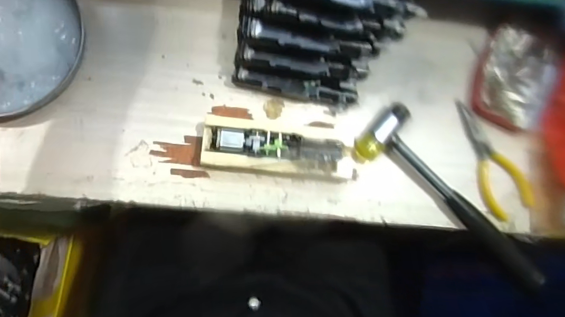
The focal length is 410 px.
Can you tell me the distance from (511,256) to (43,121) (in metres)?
0.457

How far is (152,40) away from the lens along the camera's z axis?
38.9 centimetres

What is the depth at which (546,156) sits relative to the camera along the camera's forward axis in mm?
442

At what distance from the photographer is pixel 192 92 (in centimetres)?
39.1

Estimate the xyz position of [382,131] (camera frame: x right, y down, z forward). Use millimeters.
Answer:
(96, -26, 399)

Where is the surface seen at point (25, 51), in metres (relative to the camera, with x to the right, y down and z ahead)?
(-0.218, -0.091, 0.348)

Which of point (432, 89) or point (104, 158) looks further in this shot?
point (432, 89)

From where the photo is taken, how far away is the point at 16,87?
0.352m

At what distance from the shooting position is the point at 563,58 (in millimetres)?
436

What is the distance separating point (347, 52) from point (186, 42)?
0.506 feet

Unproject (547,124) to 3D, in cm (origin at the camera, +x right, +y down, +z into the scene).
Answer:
(28.2, -3.7, 44.2)

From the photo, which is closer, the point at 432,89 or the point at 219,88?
the point at 219,88

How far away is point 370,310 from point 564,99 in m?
0.318

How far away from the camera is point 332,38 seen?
0.357 meters

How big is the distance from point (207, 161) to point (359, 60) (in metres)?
0.163

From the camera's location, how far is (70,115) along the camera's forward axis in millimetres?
369

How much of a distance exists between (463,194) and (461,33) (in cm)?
17.8

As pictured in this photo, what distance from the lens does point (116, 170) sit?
1.218 ft

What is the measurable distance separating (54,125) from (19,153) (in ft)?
0.121

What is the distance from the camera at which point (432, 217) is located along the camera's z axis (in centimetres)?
41.7
